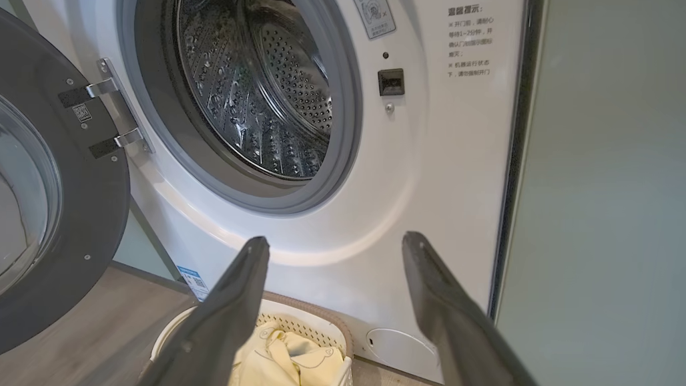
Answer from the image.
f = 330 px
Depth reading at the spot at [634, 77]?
194 mm
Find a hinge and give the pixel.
[127, 138]
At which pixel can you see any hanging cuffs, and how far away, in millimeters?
no hanging cuffs visible
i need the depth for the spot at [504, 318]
349 mm
